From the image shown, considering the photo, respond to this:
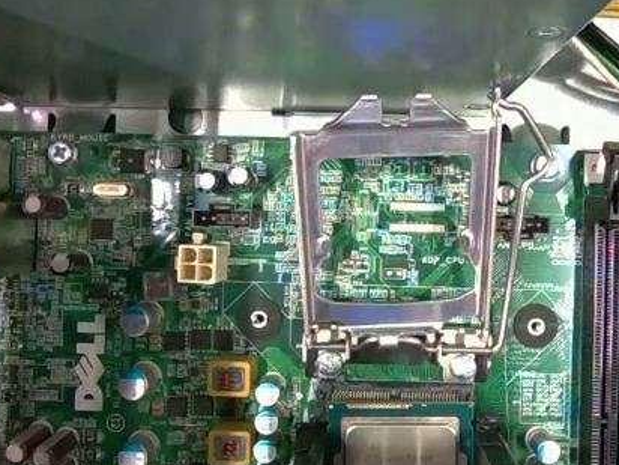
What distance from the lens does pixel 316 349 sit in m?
0.16

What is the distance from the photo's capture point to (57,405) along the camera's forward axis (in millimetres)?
171

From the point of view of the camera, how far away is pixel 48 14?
9.7 cm

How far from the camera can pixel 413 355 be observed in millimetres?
158

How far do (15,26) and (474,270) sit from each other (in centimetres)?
11.7

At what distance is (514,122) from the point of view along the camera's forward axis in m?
0.17

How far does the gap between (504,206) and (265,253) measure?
0.215ft

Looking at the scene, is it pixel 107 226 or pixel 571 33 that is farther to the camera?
pixel 107 226

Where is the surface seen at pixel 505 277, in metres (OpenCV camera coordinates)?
(0.052, 0.012, 0.155)

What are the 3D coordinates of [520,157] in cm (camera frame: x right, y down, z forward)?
(5.7, -2.0, 15.6)

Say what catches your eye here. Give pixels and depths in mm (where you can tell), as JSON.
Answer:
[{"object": "wire lever", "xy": [516, 237]}, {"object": "green board", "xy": [128, 253], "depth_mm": 168}]

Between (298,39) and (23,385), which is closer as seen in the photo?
(298,39)

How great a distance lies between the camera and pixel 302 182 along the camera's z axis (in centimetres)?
14.6

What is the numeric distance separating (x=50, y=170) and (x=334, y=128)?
8.4cm

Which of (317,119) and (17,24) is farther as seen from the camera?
(317,119)

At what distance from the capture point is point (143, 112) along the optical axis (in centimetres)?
17.3

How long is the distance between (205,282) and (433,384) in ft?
0.21

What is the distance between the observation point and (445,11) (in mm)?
85
